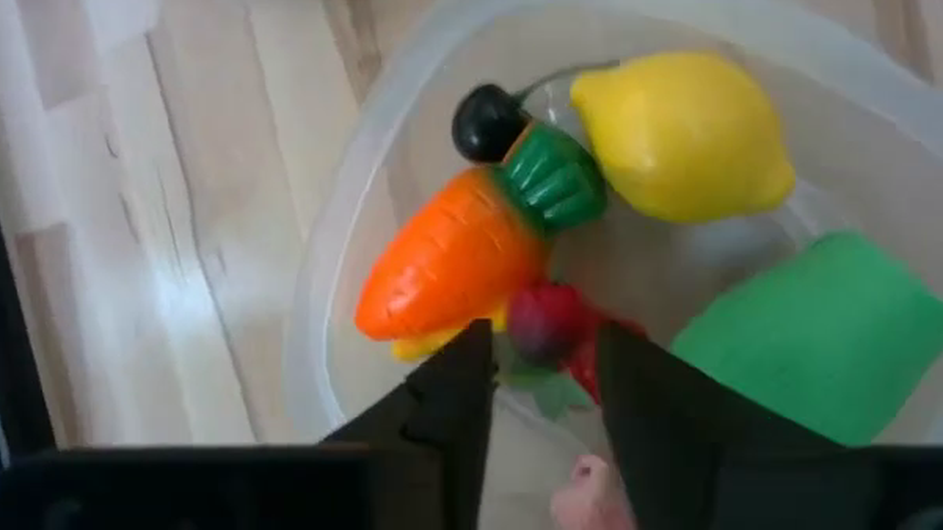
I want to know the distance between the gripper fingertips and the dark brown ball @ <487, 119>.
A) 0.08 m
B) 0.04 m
A
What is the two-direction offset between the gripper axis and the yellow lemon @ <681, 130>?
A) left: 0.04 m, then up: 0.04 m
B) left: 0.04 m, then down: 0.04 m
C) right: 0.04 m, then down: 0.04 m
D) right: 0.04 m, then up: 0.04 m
D
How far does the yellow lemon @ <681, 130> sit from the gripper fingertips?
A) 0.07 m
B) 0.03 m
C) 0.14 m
A
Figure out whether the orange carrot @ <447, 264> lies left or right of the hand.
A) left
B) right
A
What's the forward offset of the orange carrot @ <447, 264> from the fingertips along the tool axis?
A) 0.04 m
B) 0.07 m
A
